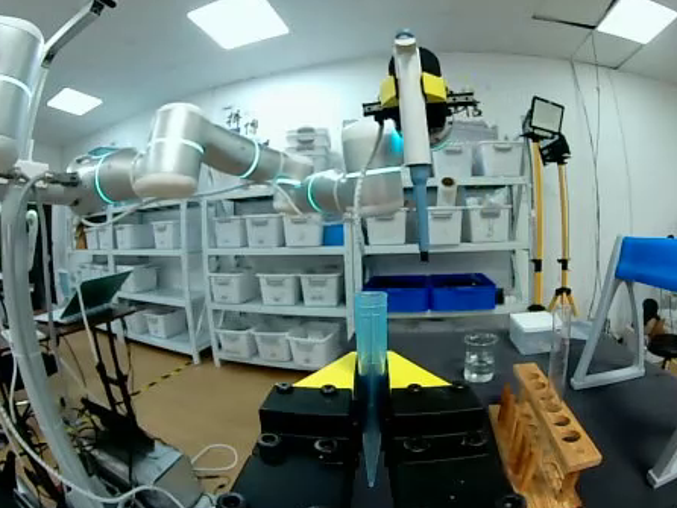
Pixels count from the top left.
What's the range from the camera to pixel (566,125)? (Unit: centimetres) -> About 205.3 cm.
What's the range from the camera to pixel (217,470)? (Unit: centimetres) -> About 115.5 cm.
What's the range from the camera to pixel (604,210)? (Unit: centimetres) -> About 200.9 cm.
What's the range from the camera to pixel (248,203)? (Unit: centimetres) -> About 276.9 cm.
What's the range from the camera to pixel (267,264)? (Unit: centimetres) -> About 273.4 cm.
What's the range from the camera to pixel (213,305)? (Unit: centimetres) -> About 234.9 cm.
